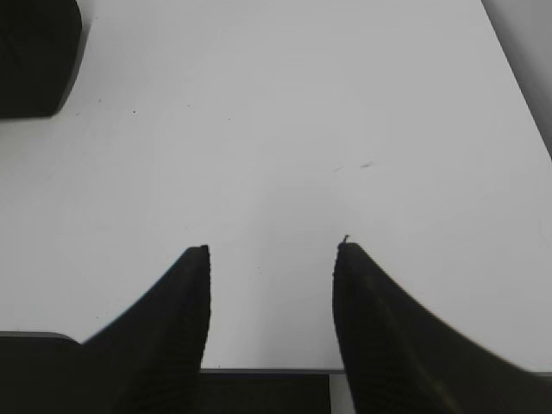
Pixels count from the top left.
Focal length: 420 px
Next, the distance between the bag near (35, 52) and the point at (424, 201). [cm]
37.4 cm
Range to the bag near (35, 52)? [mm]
392 mm
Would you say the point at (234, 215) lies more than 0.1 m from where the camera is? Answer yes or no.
yes
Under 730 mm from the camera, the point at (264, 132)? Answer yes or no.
yes
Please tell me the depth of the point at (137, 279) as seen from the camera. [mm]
323 mm
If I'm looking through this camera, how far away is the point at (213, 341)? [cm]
29.7 cm
